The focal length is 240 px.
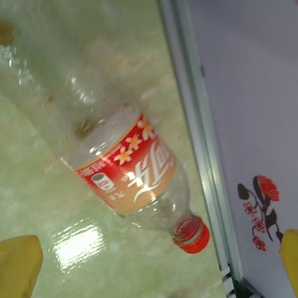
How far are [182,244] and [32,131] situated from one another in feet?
0.478

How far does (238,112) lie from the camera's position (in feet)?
0.838

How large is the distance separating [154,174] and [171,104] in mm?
91

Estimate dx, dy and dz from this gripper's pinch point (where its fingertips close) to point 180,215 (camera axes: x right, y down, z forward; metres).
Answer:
(0.020, 0.015, 0.092)

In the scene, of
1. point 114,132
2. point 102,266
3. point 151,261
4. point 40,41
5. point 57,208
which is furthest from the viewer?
point 151,261

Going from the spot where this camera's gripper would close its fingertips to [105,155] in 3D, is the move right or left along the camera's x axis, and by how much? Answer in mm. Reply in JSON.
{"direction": "left", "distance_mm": 30}

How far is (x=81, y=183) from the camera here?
196 mm

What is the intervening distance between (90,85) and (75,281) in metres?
0.162

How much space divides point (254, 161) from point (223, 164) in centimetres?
4.9

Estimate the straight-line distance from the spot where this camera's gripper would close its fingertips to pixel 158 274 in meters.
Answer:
0.174

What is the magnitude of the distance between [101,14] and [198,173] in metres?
0.168

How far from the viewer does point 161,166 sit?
156 mm

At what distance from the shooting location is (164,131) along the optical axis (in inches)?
8.76

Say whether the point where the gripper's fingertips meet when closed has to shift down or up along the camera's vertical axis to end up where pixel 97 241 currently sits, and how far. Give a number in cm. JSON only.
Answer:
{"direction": "down", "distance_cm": 4.3}

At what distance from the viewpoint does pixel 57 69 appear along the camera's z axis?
0.581ft

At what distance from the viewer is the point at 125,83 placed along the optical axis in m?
0.200

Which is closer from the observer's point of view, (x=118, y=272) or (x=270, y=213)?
(x=118, y=272)

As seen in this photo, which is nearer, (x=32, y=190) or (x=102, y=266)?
(x=32, y=190)

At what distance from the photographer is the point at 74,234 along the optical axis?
0.653 feet

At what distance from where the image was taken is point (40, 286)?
0.193 metres

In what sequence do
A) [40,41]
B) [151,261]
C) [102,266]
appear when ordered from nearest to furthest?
[40,41]
[102,266]
[151,261]

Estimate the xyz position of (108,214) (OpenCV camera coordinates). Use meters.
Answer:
(-0.034, 0.057, 0.210)

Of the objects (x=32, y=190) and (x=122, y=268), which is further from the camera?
(x=122, y=268)

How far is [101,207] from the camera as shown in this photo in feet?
0.676

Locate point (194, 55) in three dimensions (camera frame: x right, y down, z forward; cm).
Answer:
(5.0, -10.2, 26.2)

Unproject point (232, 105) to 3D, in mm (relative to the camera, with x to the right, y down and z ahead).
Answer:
(90, -47, 259)

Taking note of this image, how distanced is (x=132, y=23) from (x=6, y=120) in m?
0.122
